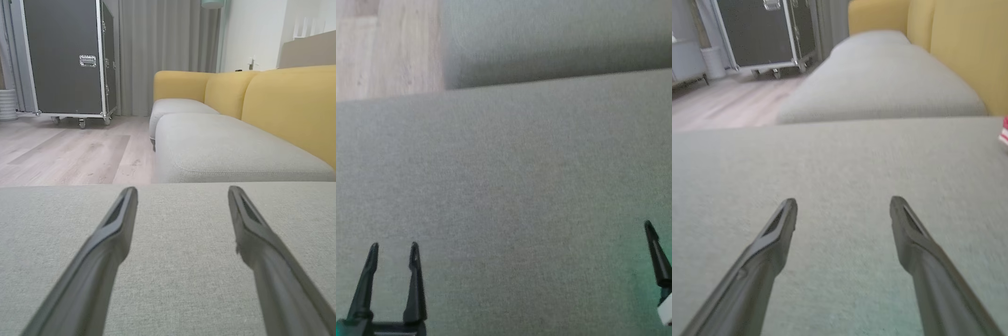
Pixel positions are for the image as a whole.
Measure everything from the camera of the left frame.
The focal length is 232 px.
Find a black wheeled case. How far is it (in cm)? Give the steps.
Position in the image: (68, 55)
Edge pixels: (31, 62), (107, 59)
Span in pixels = √((107 − 31)² + (62 − 59)²) = 76 px
Physical span ≈ 72.8 cm
Distance from the camera = focal length × physical span / span in pixels = 232 × 72.8 / 76 = 222.2 cm
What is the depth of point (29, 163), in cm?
150.9
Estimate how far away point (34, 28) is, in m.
2.08
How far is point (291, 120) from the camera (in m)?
1.06
